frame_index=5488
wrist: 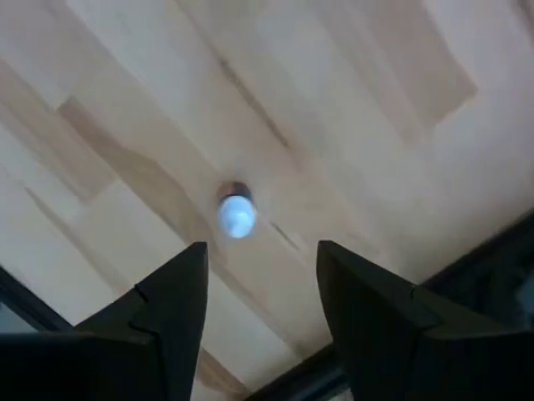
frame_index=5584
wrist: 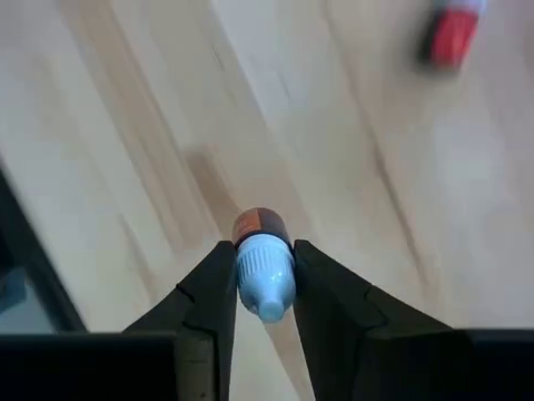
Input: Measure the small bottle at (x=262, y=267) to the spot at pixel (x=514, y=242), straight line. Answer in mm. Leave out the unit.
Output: 140
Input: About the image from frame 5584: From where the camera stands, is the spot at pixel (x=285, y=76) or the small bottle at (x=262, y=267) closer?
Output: small bottle at (x=262, y=267)
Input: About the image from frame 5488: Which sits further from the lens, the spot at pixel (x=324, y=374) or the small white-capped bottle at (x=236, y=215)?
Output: spot at pixel (x=324, y=374)
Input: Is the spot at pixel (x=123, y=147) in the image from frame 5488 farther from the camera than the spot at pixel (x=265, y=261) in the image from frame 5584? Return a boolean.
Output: True
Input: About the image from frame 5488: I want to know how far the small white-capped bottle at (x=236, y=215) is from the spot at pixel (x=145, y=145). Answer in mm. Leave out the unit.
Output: 67
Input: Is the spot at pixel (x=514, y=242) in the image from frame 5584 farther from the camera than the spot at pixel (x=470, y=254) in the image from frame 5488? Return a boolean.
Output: False
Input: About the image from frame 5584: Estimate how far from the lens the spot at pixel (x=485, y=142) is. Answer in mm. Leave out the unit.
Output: 167
